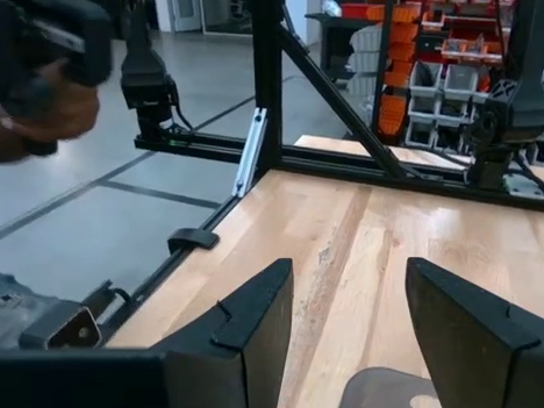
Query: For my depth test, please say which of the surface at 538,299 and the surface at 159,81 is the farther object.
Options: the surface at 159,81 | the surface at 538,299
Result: the surface at 159,81
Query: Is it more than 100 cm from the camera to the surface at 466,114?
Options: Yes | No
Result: Yes
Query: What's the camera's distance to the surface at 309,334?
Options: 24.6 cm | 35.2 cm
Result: 35.2 cm
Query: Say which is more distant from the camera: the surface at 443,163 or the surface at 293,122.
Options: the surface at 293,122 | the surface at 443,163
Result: the surface at 293,122
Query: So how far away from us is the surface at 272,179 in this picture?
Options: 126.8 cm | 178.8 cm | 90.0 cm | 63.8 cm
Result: 63.8 cm
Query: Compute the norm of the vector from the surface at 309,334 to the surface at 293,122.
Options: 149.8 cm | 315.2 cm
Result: 315.2 cm
